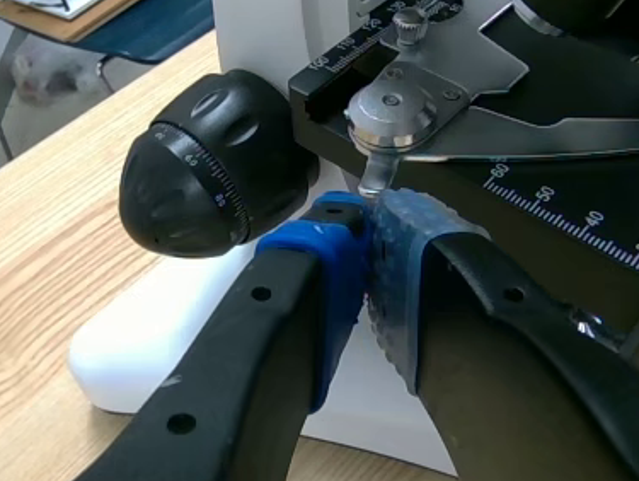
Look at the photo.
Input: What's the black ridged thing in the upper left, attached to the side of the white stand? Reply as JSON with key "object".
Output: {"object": "adjustment knob"}
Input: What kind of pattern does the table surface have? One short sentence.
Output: It has a light wood grain pattern.
Input: If you measured straight from point column 329, row 11 to the small silver knob at column 391, row 115 with a ruler, what would you get? Report lengths in inches.
Output: Approximately 2.1 in.
Input: Which is the far one, point column 297, row 79 or point column 87, row 65?
Output: Point column 87, row 65.
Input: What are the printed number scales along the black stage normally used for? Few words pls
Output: reading the stage or slide position
Input: Is it more than 11 in from the camera to the small silver knob at column 391, row 115? Write 1 for yes and 0 for no.
Output: 0
